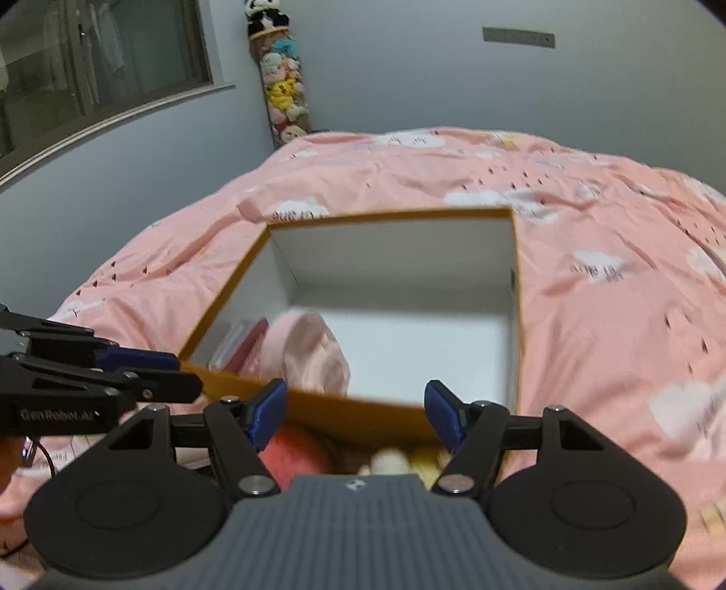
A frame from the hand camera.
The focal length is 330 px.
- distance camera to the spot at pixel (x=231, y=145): 171 cm
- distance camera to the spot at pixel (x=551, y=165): 75 cm
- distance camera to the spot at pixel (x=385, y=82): 168 cm
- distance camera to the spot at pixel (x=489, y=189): 63 cm
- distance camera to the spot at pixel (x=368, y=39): 153 cm
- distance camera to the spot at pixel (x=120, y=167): 114 cm
